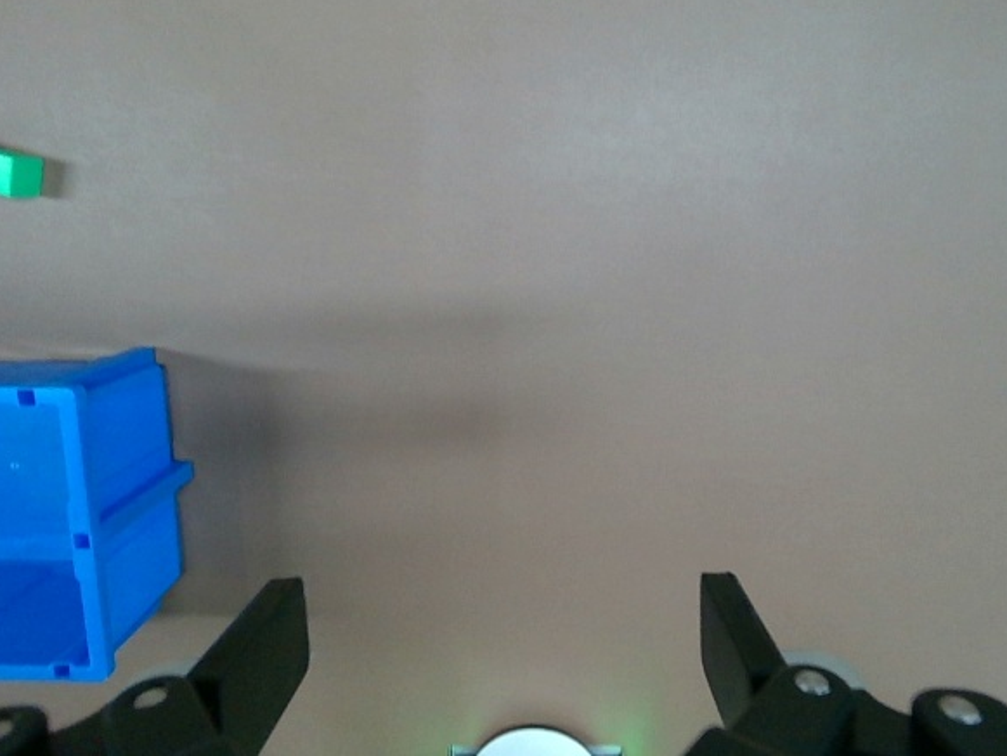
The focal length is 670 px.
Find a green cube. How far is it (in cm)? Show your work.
Pixel: (14, 174)
Opposite edges: (16, 153), (16, 196)
Span in the image = 196 - 153 = 43 px
Actual span ≈ 3.7 cm
Depth = focal length · actual span / span in the image = 670 · 3.7 / 43 = 57.7 cm
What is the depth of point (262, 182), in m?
0.606
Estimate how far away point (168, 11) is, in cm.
57.9
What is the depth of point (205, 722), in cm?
9.8
